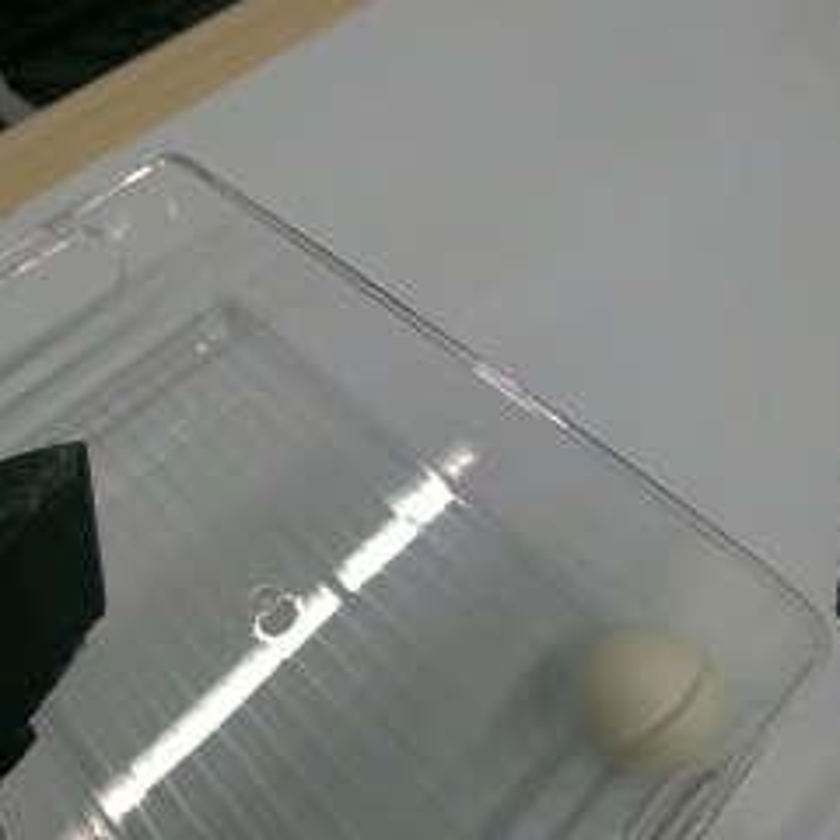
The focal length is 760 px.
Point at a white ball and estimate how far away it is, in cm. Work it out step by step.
Pixel: (652, 705)
Opposite edges: (579, 700), (722, 700)
Size in pixels = 722 - 579 = 143 px
Physical size: about 3.7 cm
Distance from the camera = focal length * physical size / size in pixels = 760 * 3.7 / 143 = 19.7 cm
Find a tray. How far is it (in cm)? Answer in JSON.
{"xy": [383, 540], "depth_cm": 26.5}
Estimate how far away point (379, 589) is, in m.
0.255
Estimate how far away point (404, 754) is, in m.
0.227
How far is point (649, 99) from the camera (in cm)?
39.4
